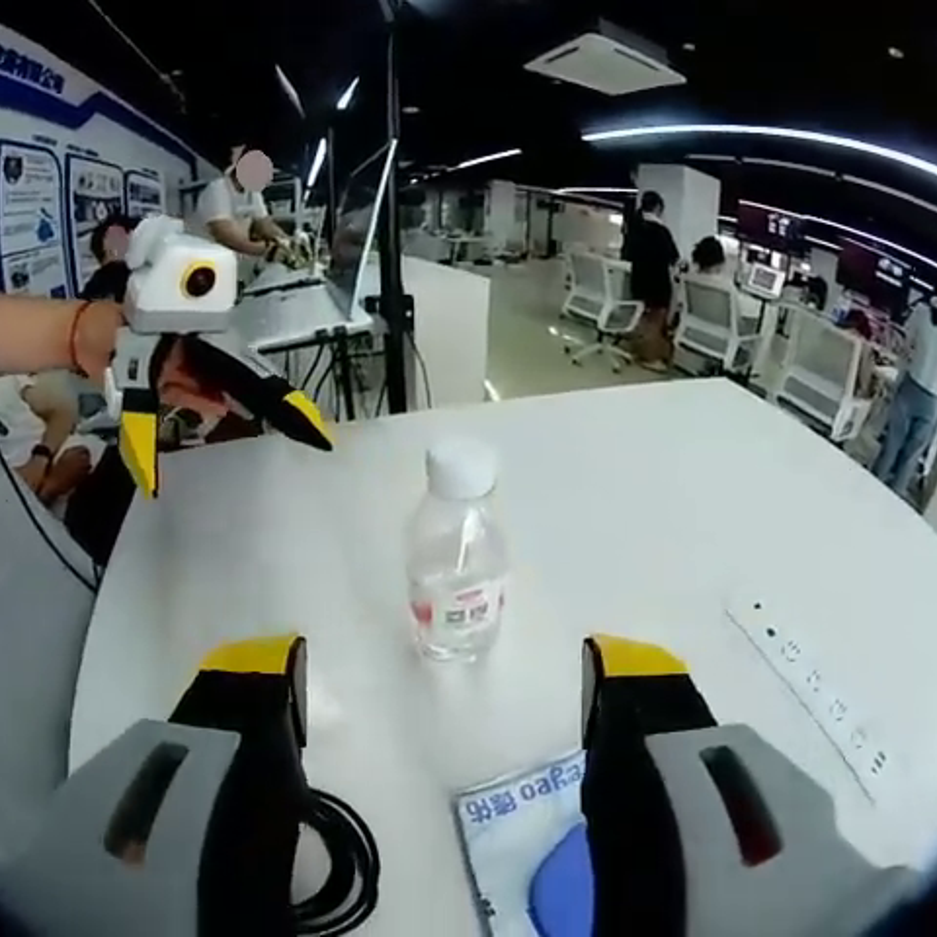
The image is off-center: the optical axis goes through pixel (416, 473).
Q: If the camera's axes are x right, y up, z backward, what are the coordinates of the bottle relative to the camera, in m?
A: 0.010, -0.044, -0.196
